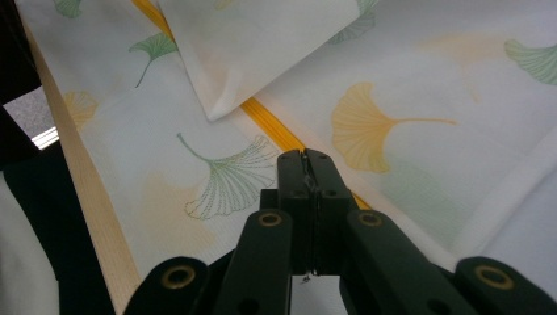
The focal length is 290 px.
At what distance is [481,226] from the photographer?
0.385 ft

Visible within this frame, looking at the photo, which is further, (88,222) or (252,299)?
(88,222)

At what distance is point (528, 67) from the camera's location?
0.157m

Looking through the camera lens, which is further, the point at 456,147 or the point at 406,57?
the point at 406,57

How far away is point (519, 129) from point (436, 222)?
0.068 meters

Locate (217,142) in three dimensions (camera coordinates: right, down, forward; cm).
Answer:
(-3.4, -0.8, 16.0)

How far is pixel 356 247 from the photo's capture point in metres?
0.059

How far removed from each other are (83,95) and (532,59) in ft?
0.933

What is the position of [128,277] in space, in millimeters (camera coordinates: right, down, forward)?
(-67, 54, 128)

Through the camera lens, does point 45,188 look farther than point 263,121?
Yes

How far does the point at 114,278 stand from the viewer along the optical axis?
0.422 feet

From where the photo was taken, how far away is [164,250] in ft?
0.431

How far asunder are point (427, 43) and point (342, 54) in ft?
0.174

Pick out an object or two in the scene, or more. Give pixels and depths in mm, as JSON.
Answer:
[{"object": "zipper", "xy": [269, 129], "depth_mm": 159}]

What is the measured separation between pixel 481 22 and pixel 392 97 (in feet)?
0.292

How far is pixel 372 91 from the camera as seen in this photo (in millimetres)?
163

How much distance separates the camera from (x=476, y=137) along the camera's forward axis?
139 millimetres

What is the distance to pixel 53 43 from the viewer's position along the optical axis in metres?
0.242
